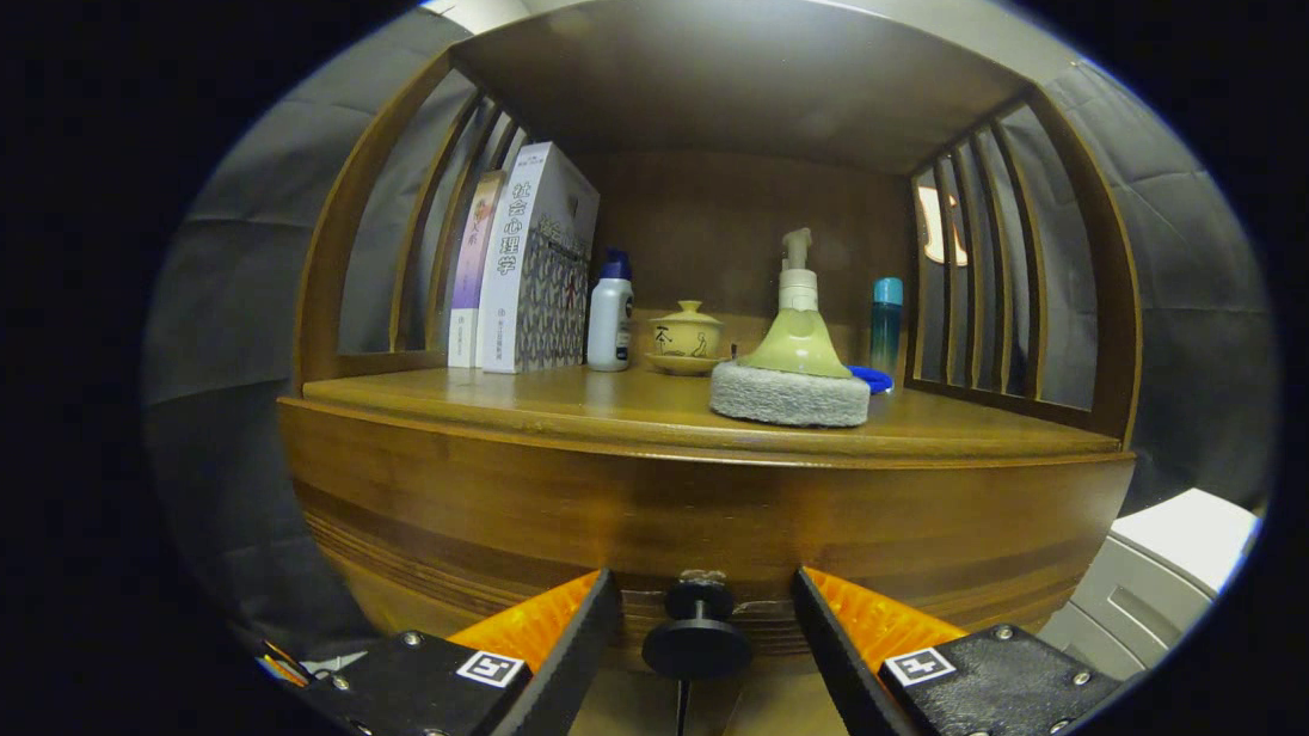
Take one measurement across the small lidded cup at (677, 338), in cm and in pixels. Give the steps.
Physical size ≈ 6.7 cm
Opposite edges: (651, 338), (721, 338)
Apparent size = 721 − 651 = 70 px
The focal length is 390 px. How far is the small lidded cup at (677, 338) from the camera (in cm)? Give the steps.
Distance = focal length × physical size ÷ apparent size = 390 × 6.7 ÷ 70 = 37.3 cm
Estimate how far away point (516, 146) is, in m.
0.320
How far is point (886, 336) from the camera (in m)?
0.385
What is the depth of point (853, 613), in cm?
10.7
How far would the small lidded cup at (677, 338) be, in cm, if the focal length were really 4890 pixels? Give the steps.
Distance = focal length × physical size ÷ apparent size = 4890 × 6.7 ÷ 70 = 468.0 cm
